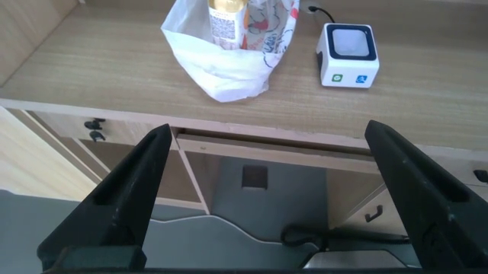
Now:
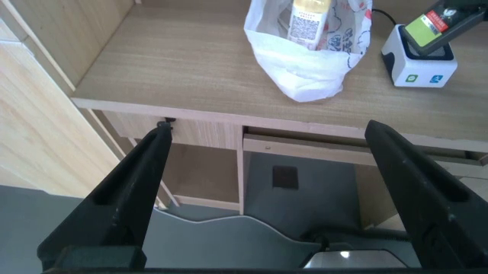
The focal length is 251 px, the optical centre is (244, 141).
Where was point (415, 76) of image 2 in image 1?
[340, 76]
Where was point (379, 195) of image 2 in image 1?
[341, 195]
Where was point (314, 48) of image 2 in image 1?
[237, 47]
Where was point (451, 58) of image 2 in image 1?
[374, 58]
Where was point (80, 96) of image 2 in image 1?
[4, 96]
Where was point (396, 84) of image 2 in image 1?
[323, 84]
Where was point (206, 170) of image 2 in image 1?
[172, 169]
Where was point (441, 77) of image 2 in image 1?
[365, 77]
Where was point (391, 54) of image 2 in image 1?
[321, 53]
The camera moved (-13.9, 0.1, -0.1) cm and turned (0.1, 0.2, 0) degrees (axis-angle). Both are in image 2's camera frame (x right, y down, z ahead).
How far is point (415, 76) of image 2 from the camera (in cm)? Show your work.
Match in image 1: (340, 76)
Lens distortion: small
Without the rotation = (340, 76) rotated by (-0.1, -0.2, 0) degrees = (339, 77)
Parallax in x = 339 - 415 = -76 px
Pixels from centre = 339 - 244 = 95 px
Depth = (focal length * move right - pixels from centre * move ahead) / parallax = (251 * (-13.9) - 95 * (-0.1)) / (-76) = (-3488.9 - (-9.5)) / (-76) = -3479.4 / (-76) = 45.8 cm
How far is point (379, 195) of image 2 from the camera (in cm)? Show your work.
Match in image 1: (341, 195)
Lens distortion: small
Without the rotation = (341, 195) rotated by (-0.1, -0.2, 0) degrees = (340, 195)
Parallax in x = 340 - 379 = -39 px
Pixels from centre = 340 - 244 = 96 px
Depth = (focal length * move right - pixels from centre * move ahead) / parallax = (251 * (-13.9) - 96 * (-0.1)) / (-39) = (-3488.9 - (-9.6)) / (-39) = -3479.3 / (-39) = 89.2 cm
